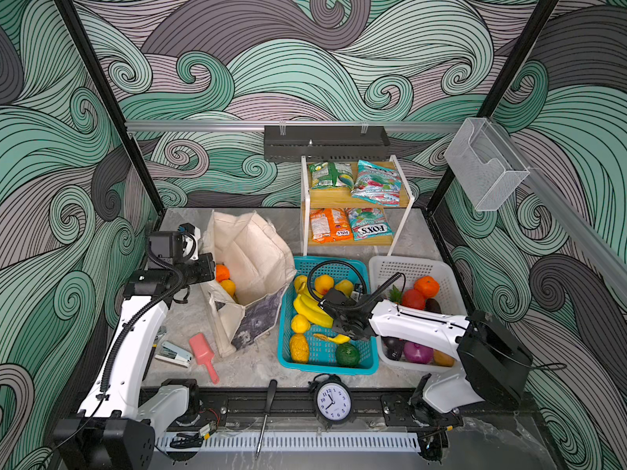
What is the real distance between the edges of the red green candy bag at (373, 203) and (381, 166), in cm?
13.4
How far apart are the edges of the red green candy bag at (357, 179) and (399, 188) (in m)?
0.117
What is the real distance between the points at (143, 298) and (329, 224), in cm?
61.0
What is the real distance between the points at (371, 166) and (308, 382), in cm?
65.2
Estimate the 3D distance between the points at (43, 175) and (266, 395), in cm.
77.7
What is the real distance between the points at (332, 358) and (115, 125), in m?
1.017
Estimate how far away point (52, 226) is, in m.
0.699
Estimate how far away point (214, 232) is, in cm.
85.6
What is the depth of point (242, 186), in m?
1.184
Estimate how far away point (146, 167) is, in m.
1.104
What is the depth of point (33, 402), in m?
0.645
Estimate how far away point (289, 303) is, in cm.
88.7
